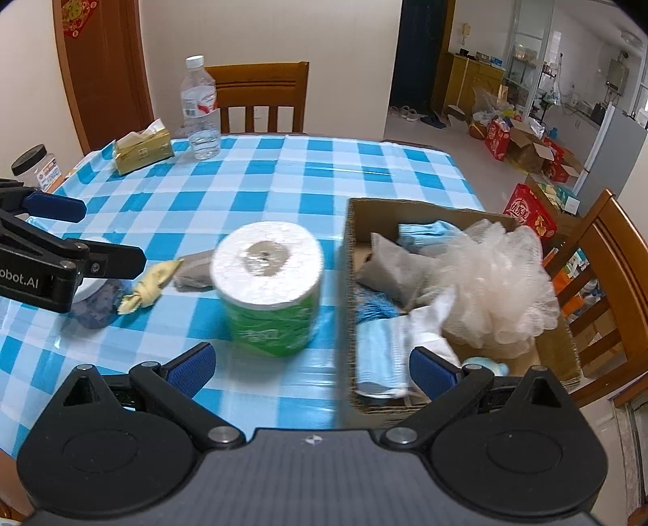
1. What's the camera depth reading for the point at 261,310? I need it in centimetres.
23.2
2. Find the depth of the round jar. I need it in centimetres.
27.9
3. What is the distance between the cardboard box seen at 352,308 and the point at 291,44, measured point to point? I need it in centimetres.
199.9
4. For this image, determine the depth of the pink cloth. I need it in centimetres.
not found
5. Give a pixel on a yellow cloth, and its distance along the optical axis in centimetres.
150,285, 32.7cm
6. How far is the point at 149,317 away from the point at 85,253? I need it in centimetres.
23.5
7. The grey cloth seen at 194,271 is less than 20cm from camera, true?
no
